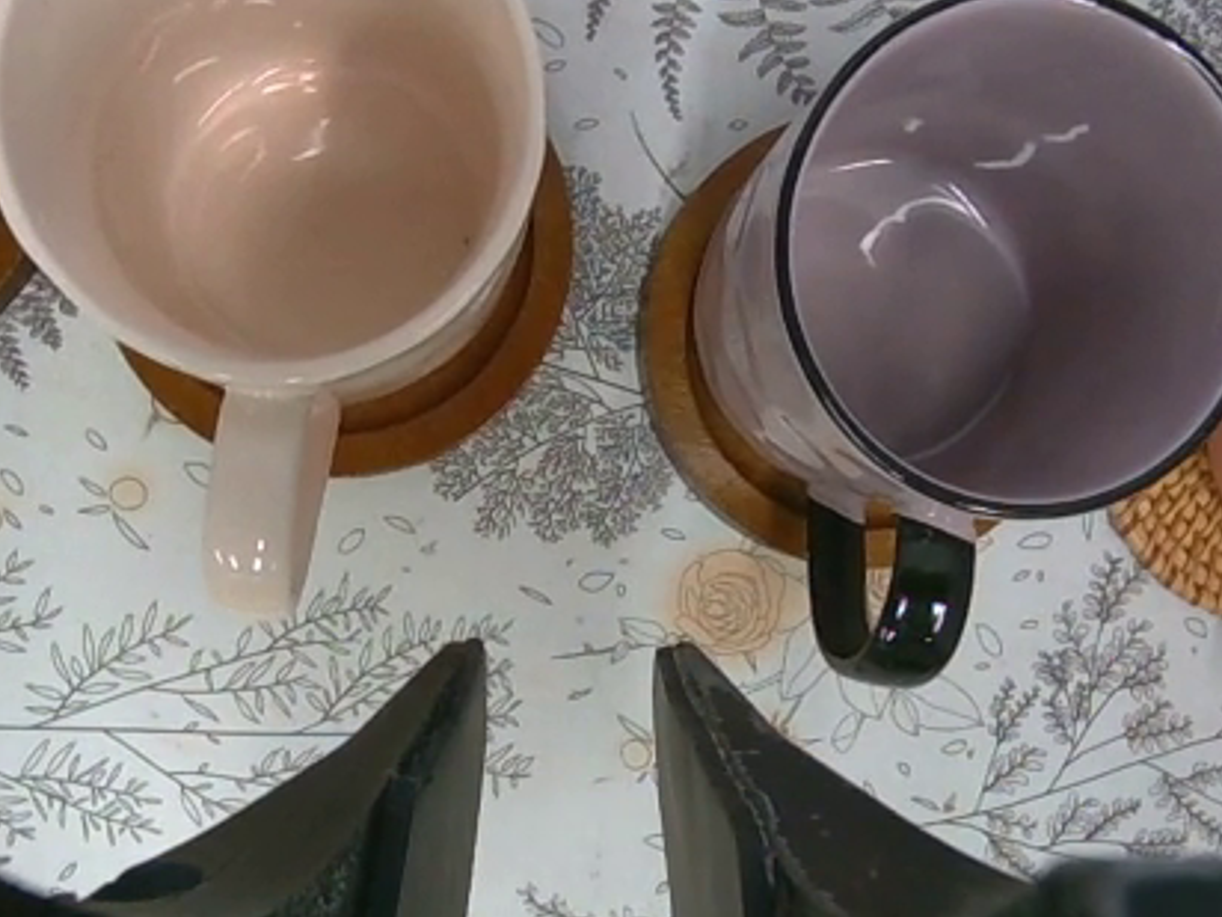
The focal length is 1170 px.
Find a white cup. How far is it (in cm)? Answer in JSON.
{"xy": [262, 75], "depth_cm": 25.4}
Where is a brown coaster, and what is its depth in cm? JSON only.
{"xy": [407, 425], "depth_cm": 26.6}
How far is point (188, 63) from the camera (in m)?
0.229
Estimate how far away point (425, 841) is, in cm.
9.4
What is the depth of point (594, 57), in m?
0.278
